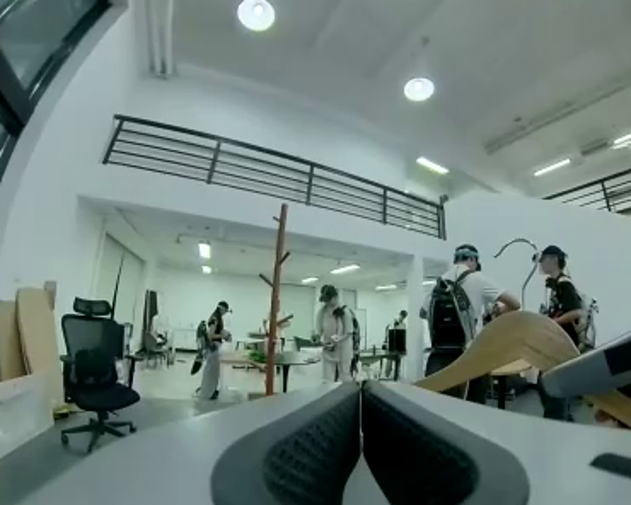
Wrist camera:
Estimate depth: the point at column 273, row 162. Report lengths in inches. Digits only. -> 168.7
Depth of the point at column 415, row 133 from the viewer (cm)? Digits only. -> 560.8
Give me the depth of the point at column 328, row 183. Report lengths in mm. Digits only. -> 4668
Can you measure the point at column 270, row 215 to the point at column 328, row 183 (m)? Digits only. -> 1.357
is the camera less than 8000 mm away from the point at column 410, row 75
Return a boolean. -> True
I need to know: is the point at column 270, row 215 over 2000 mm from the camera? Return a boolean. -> True
